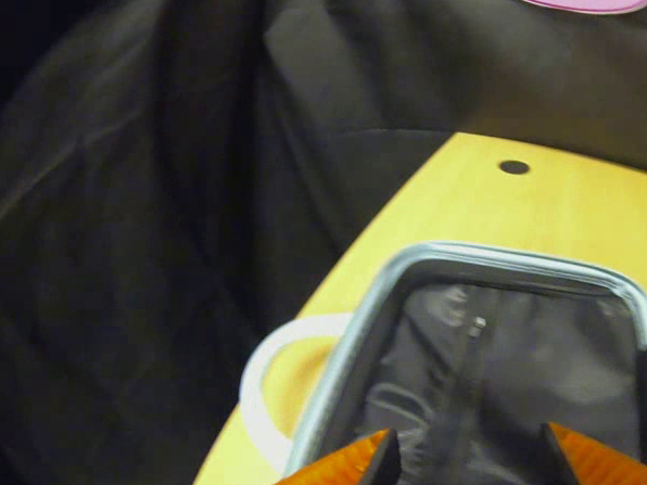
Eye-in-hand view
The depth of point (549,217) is 15.4 inches.
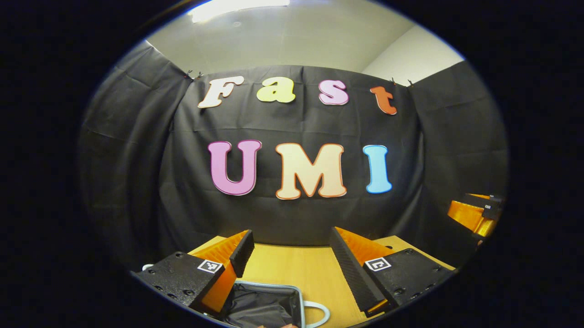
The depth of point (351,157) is 27.4 inches.
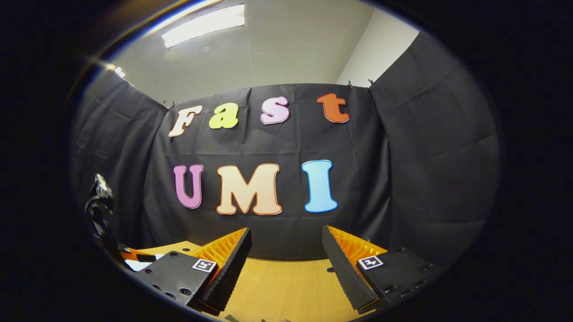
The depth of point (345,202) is 26.9 inches.
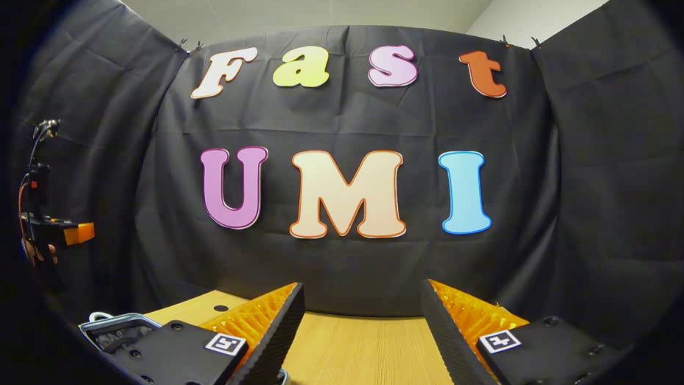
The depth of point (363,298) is 27.0 inches.
